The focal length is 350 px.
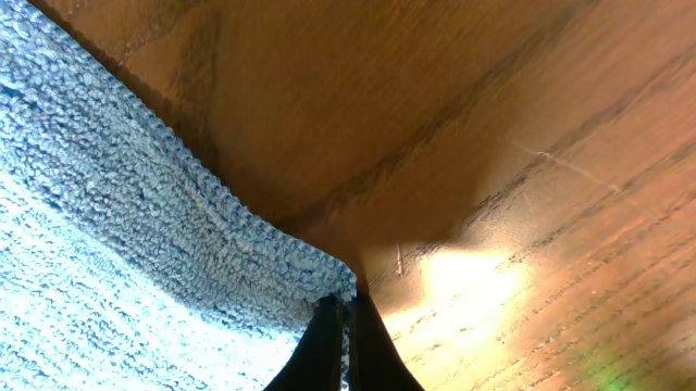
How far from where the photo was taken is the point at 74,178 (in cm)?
8.4

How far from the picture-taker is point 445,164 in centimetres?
7.7

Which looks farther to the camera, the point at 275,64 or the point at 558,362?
the point at 558,362

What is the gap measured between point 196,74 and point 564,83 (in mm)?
74

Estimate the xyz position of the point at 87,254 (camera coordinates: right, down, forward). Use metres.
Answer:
(-0.069, 0.016, 0.093)

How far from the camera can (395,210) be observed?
8.2 centimetres

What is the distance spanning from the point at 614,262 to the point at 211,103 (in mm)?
99

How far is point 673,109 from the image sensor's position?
0.066 meters

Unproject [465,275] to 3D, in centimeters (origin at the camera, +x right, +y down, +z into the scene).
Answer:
(3.0, 2.0, 8.7)

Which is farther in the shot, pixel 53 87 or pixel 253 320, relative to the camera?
pixel 253 320

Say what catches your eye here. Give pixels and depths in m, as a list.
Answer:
- blue cloth [109, 250]: 0.092 m

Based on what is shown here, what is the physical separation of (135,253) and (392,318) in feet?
0.230

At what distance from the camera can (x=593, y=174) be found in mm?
73

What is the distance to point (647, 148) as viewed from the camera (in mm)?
70

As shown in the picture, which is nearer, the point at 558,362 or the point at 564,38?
the point at 564,38

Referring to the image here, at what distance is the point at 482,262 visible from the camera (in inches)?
3.36

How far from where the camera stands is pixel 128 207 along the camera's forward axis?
0.087m

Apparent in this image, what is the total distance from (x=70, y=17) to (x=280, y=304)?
0.081 metres
